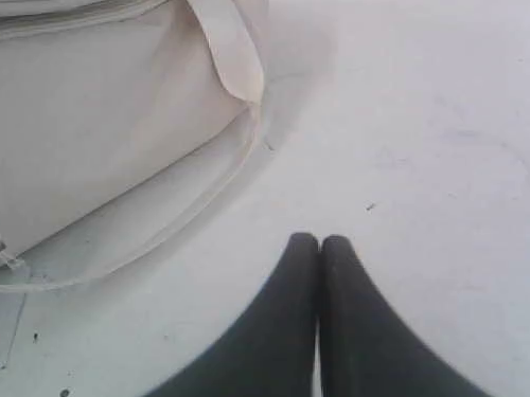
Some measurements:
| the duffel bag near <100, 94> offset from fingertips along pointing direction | 23 centimeters |
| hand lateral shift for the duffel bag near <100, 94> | left 14 centimeters |
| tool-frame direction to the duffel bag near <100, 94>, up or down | down |
